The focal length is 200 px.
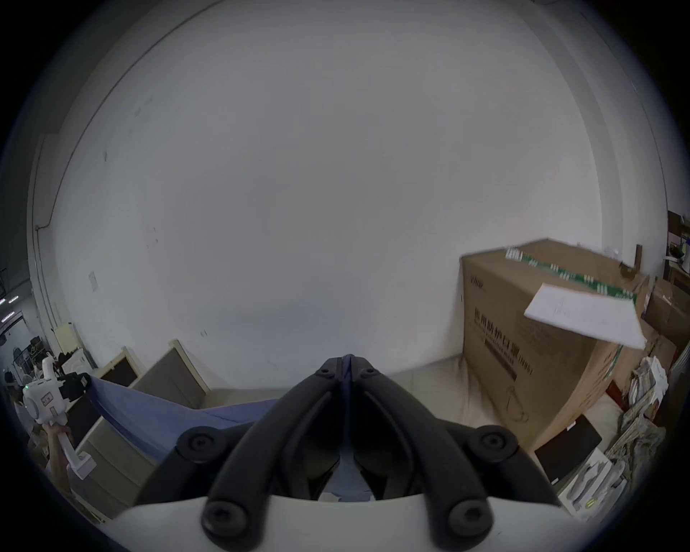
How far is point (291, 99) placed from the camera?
1.844 feet

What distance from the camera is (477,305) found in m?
0.674

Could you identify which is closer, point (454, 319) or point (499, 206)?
point (499, 206)

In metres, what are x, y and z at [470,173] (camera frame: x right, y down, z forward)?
(0.478, -0.392, 0.621)

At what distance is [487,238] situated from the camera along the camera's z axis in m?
0.697

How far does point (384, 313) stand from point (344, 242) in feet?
1.065

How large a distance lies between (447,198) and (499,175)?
0.283 metres

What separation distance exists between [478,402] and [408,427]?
0.833m

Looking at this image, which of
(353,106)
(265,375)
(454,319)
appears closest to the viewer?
(353,106)

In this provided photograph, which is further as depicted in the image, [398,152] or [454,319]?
[454,319]

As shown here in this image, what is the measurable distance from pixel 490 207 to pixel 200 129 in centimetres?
126.5

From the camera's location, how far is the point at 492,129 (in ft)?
1.795

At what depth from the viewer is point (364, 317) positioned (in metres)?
0.807

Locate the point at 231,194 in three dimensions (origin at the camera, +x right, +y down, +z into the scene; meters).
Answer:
(-0.440, -0.320, 0.676)

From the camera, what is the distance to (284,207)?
0.689m

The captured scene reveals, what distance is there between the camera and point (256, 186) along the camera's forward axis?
0.668 meters

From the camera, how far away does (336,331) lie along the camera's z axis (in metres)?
0.828

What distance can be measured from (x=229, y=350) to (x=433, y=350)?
995mm

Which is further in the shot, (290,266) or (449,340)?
(449,340)

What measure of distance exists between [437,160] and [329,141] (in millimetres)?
397

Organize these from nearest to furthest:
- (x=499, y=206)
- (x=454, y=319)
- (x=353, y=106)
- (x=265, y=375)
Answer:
(x=353, y=106)
(x=499, y=206)
(x=454, y=319)
(x=265, y=375)

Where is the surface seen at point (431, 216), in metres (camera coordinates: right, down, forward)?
(0.316, -0.217, 0.684)

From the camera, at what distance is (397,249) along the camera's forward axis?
725 mm
